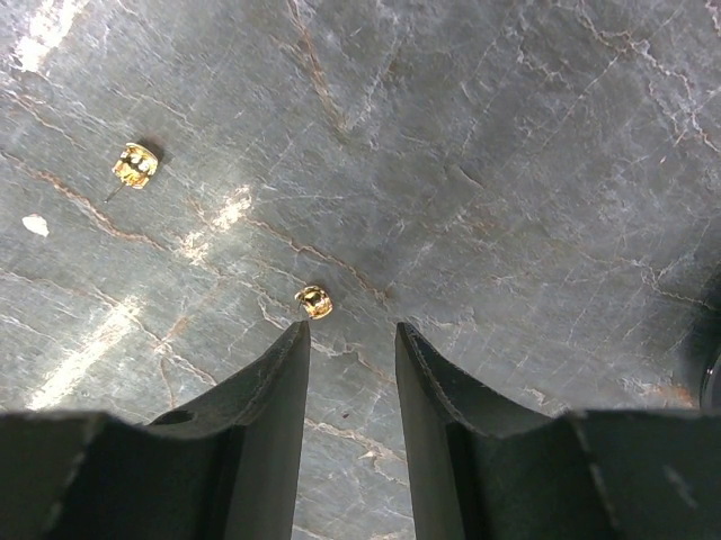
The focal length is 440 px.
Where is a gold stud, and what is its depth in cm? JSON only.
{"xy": [313, 298], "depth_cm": 15.3}
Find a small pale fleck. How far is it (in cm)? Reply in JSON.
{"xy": [34, 222], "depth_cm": 13.2}
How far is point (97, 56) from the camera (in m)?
0.111
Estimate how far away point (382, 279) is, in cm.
15.3
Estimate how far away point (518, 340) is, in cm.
17.2
